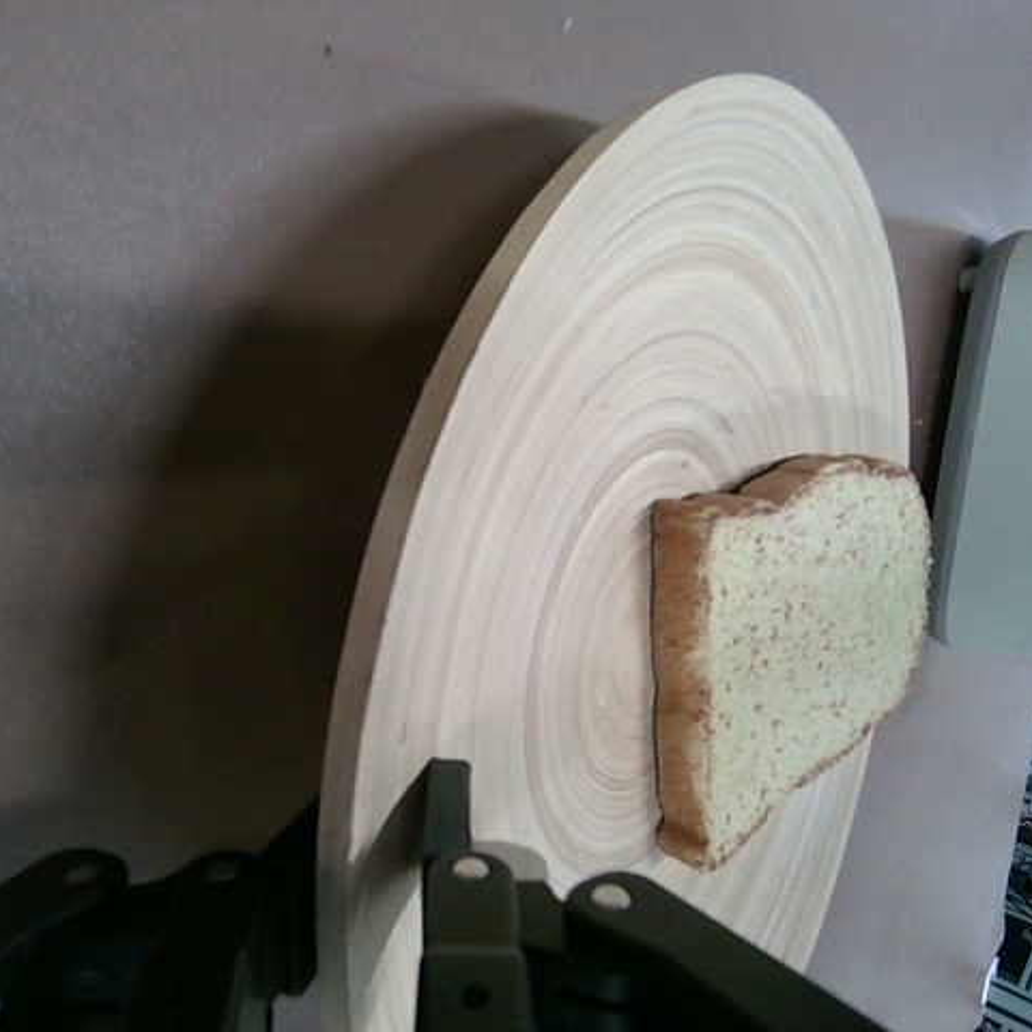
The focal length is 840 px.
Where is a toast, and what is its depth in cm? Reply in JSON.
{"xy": [796, 646], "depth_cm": 25.7}
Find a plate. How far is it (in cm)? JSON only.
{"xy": [613, 428], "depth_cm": 19.8}
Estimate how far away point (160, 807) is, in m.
0.155
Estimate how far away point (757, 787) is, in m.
0.258
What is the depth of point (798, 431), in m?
0.264
